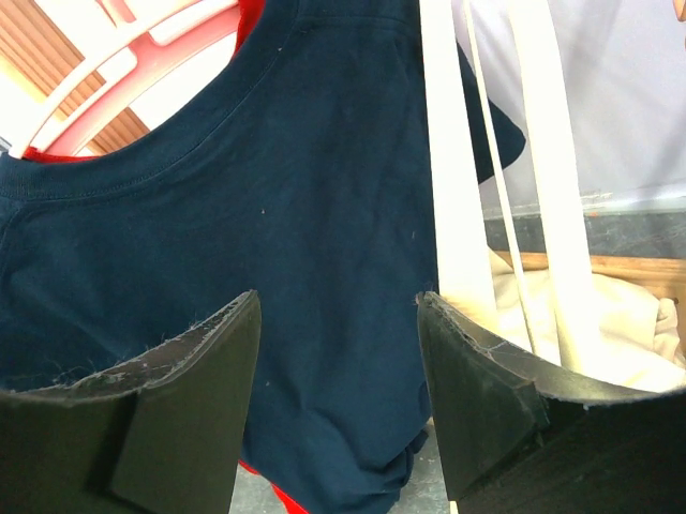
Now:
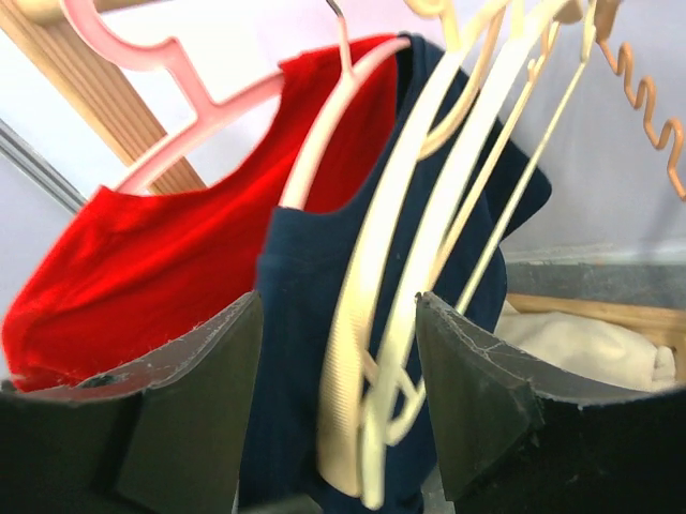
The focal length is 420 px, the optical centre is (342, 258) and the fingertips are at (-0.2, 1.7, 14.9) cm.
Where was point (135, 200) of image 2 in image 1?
[63, 165]
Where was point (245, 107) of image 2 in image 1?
[195, 48]
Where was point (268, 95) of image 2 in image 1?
[222, 33]
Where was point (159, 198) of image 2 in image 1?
[86, 160]
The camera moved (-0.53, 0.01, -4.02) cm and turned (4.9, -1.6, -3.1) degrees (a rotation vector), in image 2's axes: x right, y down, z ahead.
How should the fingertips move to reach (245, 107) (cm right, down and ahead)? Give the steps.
Match in image 1: (195, 48)
Lens distortion: small
Corrected for the turn = (195, 48) rotated by (-4.9, 1.6, 3.1) degrees = (223, 86)
Parallax in x = 223 - 245 = -22 px
Pixels from centre = 223 - 342 = -119 px
Depth = (focal length * move right - pixels from centre * move ahead) / parallax = (420 * (-0.53) - (-119) * (-4.02)) / (-22) = (-222.6 - 478.38) / (-22) = -700.98 / (-22) = 31.9 cm
Right of the camera = (x - centre x) * depth / focal length = (245 - 342) * 31.9 / 420 = -7.4 cm
Down from the camera = (y - centre y) * depth / focal length = (107 - 258) * 31.9 / 420 = -11.5 cm
From the fingertips = (right, down, depth) - fingertips = (-7.4, -11.5, 31.9) - (-0.2, 1.7, 14.9) = (-7.2, -13.2, 17.0) cm
Between the fingers? no
